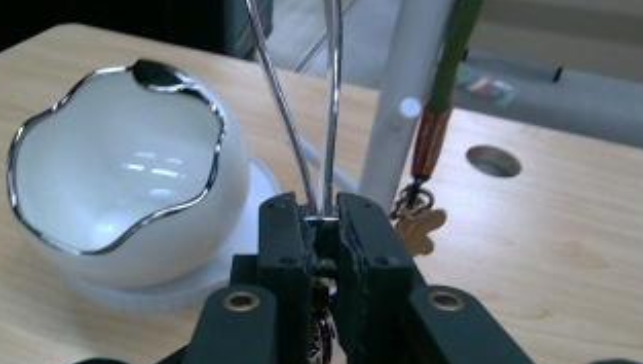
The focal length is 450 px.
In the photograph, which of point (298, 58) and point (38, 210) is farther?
point (298, 58)

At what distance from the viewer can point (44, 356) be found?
0.230 m

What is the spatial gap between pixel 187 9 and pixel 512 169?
4.108 feet

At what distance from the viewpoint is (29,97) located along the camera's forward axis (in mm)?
429

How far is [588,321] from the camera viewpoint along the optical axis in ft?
0.978

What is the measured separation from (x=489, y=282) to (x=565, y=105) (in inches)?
75.19

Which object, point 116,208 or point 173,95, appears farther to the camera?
point 116,208

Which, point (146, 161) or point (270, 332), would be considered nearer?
point (270, 332)

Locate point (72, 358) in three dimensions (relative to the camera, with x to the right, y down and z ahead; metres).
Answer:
(-0.139, 0.098, 0.231)

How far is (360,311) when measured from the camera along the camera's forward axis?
80 mm

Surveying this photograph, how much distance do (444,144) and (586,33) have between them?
124.0cm

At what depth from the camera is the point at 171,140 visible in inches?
11.59

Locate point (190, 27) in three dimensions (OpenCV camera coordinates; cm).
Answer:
(-42.5, -49.5, 143.0)

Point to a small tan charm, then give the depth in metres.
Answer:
(420, 231), 0.255 metres

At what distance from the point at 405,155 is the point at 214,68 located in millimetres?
360

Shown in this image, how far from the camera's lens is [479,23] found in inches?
57.94

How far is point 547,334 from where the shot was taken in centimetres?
28.6

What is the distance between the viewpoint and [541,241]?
351mm
